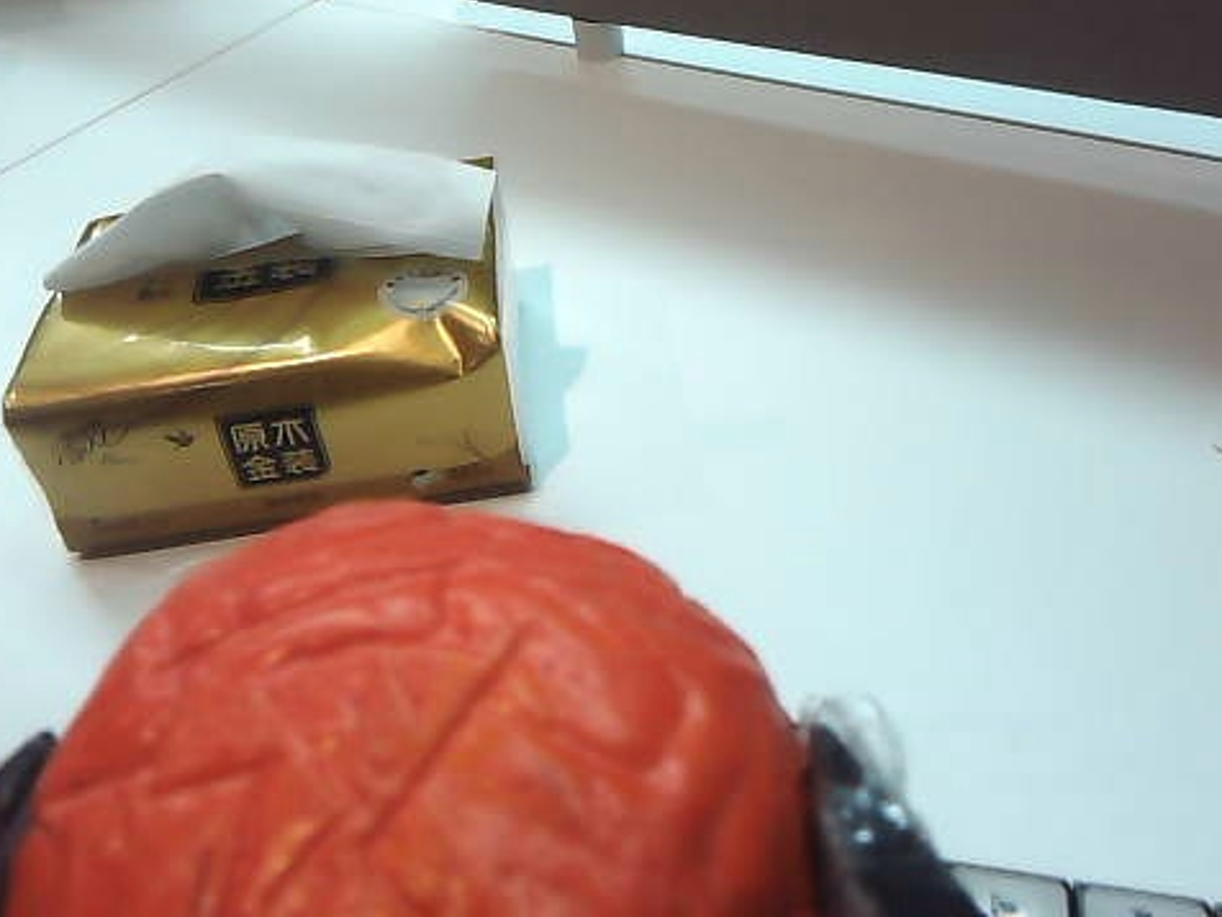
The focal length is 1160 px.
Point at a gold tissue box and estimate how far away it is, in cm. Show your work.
Location: (258, 389)
Endpoints: (8, 426), (505, 350)
Apparent span = √((505 − 8)² + (426 − 350)²) = 503 px
True span ≈ 13.4 cm
Depth = focal length × true span ÷ apparent span = 1160 × 13.4 ÷ 503 = 30.9 cm
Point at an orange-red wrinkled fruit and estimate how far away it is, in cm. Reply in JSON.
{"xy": [412, 710], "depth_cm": 8.3}
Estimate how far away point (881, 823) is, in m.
0.083
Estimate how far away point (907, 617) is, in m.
0.285
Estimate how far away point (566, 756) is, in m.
0.082
